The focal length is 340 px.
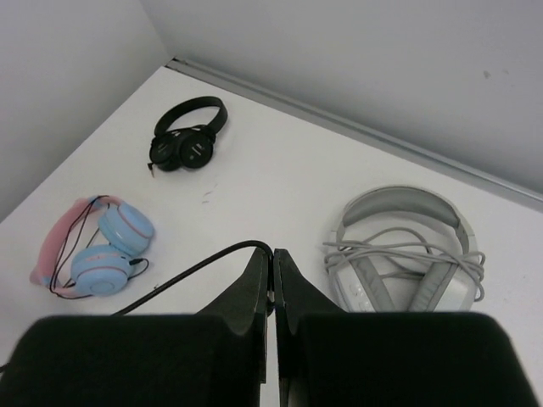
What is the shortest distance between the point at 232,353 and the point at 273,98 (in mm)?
685

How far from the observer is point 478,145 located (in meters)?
0.498

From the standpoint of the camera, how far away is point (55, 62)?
71.0 centimetres

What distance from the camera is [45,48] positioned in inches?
26.98

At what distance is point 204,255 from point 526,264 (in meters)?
0.451

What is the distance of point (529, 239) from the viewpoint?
0.443 m

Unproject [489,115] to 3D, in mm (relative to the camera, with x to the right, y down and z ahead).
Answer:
(289, -125, 450)

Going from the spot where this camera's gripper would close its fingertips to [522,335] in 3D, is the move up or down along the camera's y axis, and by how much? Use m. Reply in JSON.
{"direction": "down", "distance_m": 0.131}

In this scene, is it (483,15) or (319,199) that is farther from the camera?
(319,199)

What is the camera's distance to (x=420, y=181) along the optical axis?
516 mm

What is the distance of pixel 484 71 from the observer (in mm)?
409

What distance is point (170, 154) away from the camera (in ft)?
1.954

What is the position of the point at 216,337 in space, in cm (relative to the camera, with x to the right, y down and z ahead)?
(-0.6, 1.3, 3.4)

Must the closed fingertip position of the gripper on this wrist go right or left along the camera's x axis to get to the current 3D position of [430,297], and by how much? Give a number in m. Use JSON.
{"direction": "right", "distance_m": 0.166}

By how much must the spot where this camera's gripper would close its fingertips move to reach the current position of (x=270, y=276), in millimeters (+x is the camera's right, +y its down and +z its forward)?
(0, 1, -38)

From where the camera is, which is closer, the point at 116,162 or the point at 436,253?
the point at 436,253

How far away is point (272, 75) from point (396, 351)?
709mm

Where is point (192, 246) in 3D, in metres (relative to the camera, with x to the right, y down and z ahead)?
(-0.139, 0.063, 0.544)

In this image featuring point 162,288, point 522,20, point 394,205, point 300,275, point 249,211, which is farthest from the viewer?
point 249,211

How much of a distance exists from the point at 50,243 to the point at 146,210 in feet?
0.572

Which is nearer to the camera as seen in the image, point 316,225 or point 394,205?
point 394,205

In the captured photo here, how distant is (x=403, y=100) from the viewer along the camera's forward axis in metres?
0.521

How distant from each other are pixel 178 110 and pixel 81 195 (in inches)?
10.05

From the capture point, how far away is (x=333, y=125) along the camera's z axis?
612 millimetres

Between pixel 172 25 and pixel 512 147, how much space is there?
2.406 feet

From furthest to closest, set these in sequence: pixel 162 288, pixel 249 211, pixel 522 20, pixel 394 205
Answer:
pixel 249 211
pixel 162 288
pixel 394 205
pixel 522 20

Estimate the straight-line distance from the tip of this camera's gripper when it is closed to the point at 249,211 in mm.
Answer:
407
